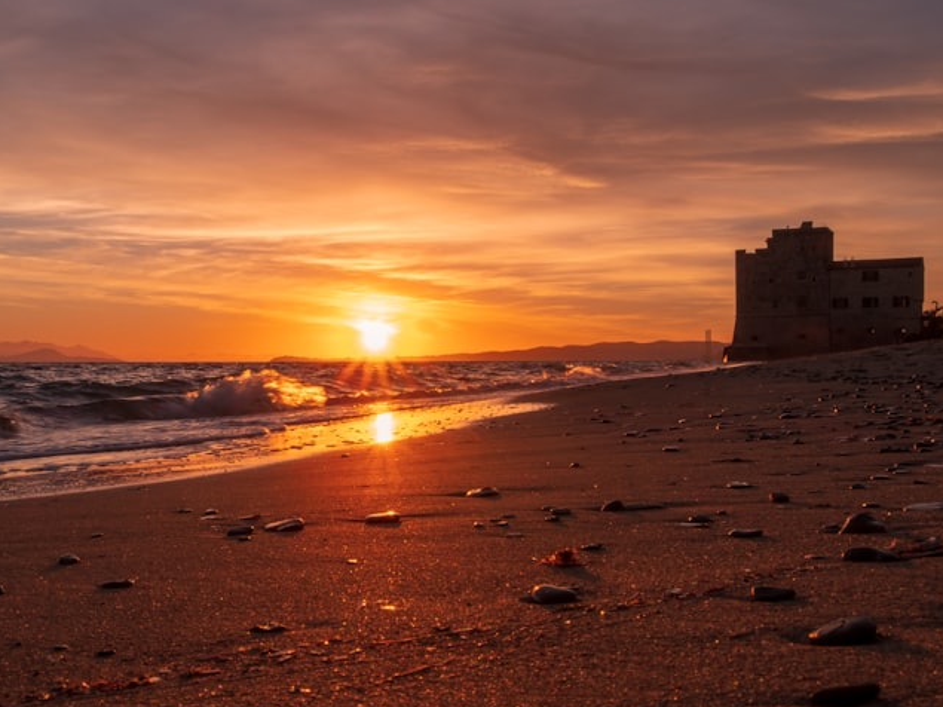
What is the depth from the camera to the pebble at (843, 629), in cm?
277.9
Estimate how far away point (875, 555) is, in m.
3.86
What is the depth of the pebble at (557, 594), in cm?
358.4
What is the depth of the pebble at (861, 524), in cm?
452.7
